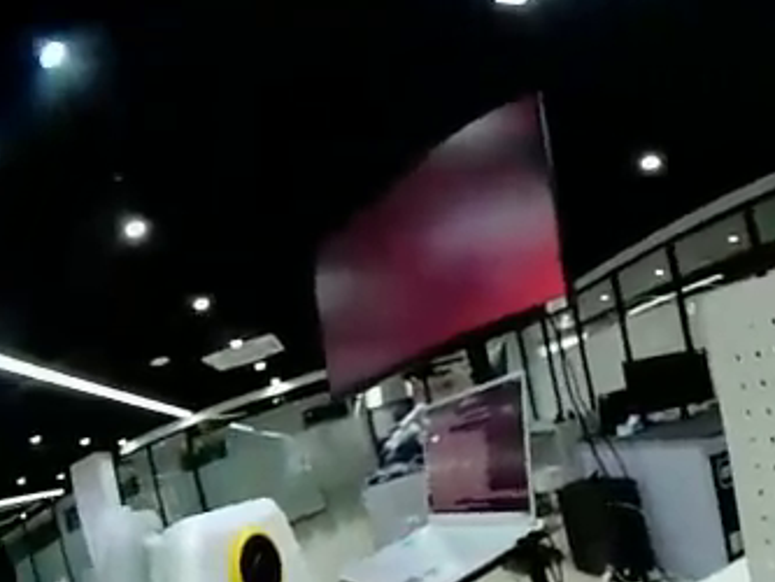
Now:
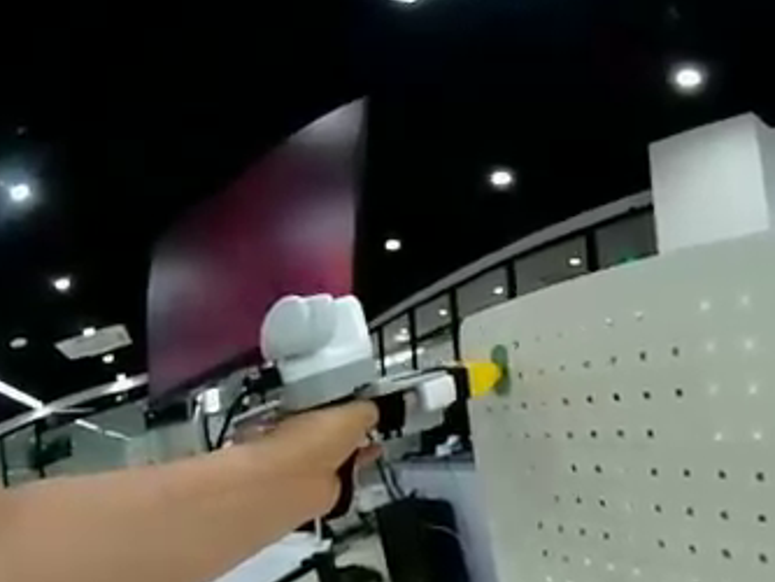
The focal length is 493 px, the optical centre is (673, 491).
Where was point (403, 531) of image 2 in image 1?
[587, 511]
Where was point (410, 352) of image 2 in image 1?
[576, 338]
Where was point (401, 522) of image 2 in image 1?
[585, 502]
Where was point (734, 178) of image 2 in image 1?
out of view
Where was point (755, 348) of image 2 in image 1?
out of view
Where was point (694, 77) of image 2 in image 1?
out of view
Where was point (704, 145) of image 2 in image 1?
out of view
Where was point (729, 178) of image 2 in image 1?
out of view
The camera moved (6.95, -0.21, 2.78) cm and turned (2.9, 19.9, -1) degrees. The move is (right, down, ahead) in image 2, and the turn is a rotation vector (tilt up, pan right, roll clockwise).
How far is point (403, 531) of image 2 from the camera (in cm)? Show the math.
Same point in image 1: (587, 511)
Lens distortion: too large to triangulate
Depth by eye: about 238.2 cm
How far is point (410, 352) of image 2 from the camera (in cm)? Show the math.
Same point in image 1: (576, 338)
Lens distortion: too large to triangulate
Depth by eye: about 491.3 cm
